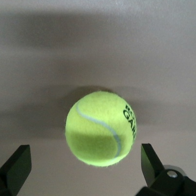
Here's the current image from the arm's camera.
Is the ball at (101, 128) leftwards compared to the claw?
no
